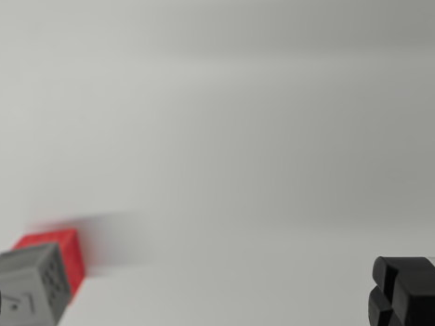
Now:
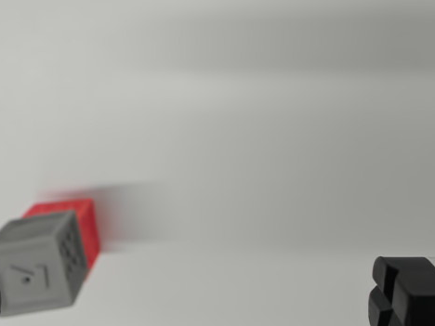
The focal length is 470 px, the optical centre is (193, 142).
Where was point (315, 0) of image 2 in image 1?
[266, 44]
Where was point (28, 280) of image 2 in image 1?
[15, 306]
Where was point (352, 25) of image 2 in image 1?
[301, 65]
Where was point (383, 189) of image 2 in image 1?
[339, 209]
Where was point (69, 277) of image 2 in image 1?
[52, 303]
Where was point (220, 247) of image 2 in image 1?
[194, 268]
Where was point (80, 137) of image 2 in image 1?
[62, 174]
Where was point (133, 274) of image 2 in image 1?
[116, 296]
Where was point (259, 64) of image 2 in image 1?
[220, 102]
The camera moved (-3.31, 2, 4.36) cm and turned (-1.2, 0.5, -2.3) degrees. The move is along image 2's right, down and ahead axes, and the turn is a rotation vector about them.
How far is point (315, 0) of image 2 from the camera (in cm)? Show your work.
Match in image 1: (266, 44)
Lens distortion: small
Corrected for the turn = (266, 44) rotated by (1.2, -0.5, 2.3) degrees = (266, 37)
Parallax in x = 266 - 315 = -49 px
Pixels from centre = 266 - 193 = 73 px
Depth = (focal length * move right - pixels from centre * move ahead) / parallax = (470 * (-3.31) - 73 * 4.36) / (-49) = (-1555.7 - 318.28) / (-49) = -1873.98 / (-49) = 38.2 cm
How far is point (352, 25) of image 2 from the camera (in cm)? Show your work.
Match in image 1: (301, 65)
Lens distortion: small
Corrected for the turn = (301, 65) rotated by (1.2, -0.5, 2.3) degrees = (300, 59)
Parallax in x = 300 - 352 = -52 px
Pixels from centre = 300 - 193 = 107 px
Depth = (focal length * move right - pixels from centre * move ahead) / parallax = (470 * (-3.31) - 107 * 4.36) / (-52) = (-1555.7 - 466.52) / (-52) = -2022.22 / (-52) = 38.9 cm
